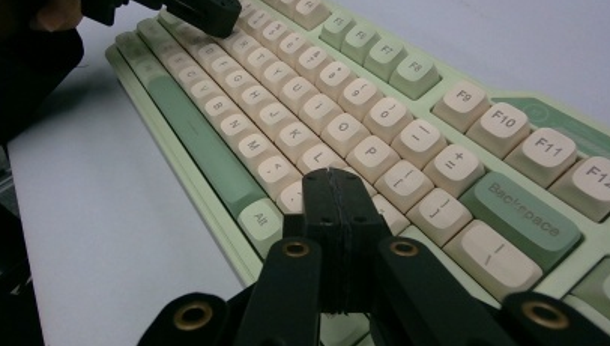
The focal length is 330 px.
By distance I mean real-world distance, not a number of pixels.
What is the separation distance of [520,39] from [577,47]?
3.0 cm

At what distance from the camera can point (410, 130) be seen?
14.3 cm

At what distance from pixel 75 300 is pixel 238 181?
106 mm

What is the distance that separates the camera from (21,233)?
0.422m

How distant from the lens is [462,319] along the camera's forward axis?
0.161 feet

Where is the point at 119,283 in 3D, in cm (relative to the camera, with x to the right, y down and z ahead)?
(-9.5, 5.6, 16.4)

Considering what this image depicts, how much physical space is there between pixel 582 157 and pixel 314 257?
0.402 ft

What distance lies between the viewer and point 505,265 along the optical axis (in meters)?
0.110

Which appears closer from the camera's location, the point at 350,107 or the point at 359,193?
the point at 359,193

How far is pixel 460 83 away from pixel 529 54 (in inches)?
3.62

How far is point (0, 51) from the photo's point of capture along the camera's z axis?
203 millimetres

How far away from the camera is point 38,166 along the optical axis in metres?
0.221

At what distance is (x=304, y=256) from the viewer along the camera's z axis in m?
0.068

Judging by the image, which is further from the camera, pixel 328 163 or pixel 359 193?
pixel 328 163

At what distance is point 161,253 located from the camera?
0.557ft

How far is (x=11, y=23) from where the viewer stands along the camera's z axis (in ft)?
0.664

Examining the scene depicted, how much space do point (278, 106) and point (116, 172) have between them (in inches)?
4.63

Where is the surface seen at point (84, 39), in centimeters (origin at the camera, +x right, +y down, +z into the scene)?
(-20.9, -12.6, 30.4)

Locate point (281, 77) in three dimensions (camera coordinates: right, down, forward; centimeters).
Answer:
(-1.3, -5.3, 18.0)

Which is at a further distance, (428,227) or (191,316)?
(428,227)

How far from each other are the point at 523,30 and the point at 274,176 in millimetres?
192

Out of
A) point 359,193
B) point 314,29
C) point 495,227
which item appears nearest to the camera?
point 359,193

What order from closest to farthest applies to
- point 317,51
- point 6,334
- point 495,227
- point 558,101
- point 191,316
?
point 191,316
point 495,227
point 558,101
point 317,51
point 6,334
